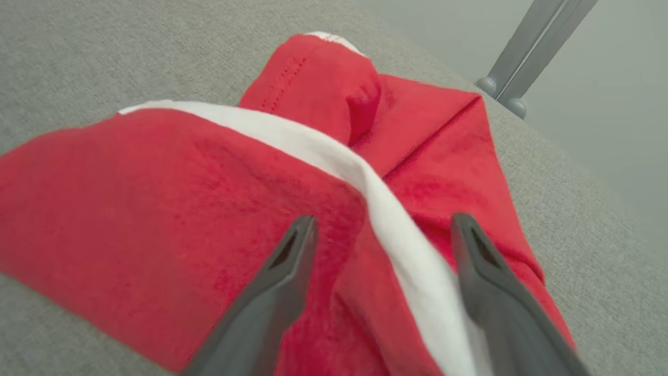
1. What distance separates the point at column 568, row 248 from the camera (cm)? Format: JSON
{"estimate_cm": 19.8}
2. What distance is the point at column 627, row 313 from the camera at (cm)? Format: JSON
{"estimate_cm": 17.7}
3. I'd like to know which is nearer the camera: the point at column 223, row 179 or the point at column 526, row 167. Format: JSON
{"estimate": "point at column 223, row 179"}
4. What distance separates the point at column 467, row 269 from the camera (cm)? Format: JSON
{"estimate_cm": 8.3}
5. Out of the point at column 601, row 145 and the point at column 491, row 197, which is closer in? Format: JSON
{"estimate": "point at column 491, row 197"}
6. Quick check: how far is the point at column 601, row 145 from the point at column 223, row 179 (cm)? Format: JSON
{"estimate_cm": 59.8}
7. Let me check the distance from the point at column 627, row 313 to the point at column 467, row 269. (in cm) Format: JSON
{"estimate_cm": 17.6}
